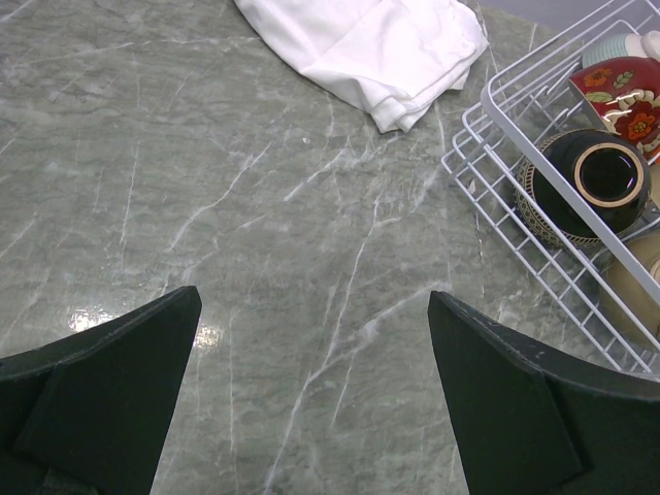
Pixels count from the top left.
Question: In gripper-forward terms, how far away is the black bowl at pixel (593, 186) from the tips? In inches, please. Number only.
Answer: 6.7

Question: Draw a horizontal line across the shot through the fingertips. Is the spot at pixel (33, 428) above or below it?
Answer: below

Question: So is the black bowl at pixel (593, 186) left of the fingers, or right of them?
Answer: right

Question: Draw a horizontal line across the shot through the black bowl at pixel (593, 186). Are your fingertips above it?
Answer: no

